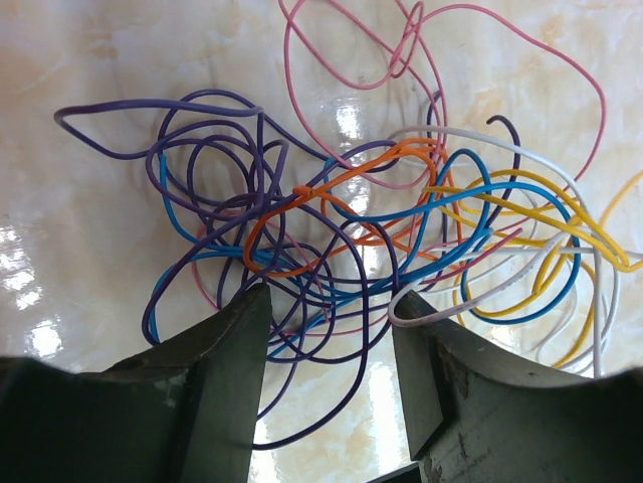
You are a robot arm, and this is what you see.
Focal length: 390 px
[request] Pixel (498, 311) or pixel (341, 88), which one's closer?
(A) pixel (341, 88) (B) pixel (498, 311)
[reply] (A) pixel (341, 88)
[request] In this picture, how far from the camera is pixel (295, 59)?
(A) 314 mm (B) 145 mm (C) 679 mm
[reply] (B) 145 mm
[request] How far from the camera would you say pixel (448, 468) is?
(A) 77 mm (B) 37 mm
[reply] (A) 77 mm
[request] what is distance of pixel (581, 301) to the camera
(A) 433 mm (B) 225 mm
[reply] (B) 225 mm
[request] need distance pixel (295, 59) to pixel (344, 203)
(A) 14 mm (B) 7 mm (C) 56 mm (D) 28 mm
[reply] (C) 56 mm
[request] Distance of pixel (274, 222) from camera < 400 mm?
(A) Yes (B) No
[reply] (A) Yes
